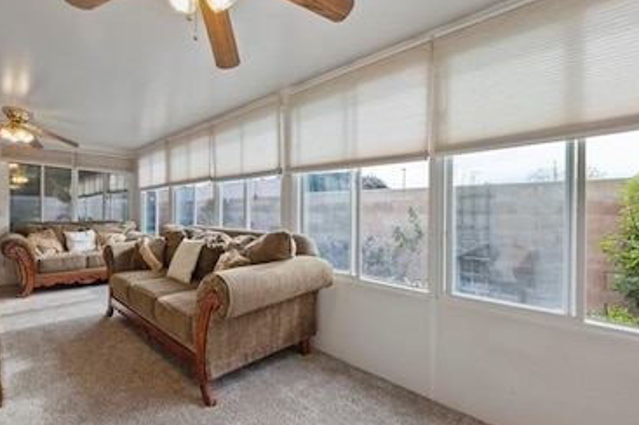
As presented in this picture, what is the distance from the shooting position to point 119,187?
239 inches

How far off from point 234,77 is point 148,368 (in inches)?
92.1

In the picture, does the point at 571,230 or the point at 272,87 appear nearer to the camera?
the point at 571,230

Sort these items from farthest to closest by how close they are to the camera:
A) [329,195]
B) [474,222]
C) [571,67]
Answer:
[329,195] → [474,222] → [571,67]

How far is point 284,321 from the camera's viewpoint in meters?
2.63

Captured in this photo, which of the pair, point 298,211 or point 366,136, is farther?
point 298,211

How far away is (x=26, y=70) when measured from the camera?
2538 millimetres

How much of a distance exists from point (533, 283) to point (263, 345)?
164cm

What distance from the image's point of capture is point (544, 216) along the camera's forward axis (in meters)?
2.11

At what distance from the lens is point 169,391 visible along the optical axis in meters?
2.15

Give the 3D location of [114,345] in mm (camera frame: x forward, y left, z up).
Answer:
(2737, 1711, -1094)

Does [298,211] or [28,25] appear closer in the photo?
[28,25]

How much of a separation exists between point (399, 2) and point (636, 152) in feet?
4.31

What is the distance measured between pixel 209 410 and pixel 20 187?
5.12m

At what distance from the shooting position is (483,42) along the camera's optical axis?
218cm

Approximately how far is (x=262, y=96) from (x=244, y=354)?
235 centimetres

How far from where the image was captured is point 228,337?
2.23m

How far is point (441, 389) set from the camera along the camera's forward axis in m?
2.32

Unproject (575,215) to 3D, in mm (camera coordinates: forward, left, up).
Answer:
(1999, -1205, -15)

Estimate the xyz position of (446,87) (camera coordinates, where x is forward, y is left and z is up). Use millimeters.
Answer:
(2323, -713, 741)

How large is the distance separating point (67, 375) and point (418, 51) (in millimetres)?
3137

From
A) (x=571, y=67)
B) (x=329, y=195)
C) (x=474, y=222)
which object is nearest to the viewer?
(x=571, y=67)

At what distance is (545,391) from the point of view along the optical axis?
199 cm
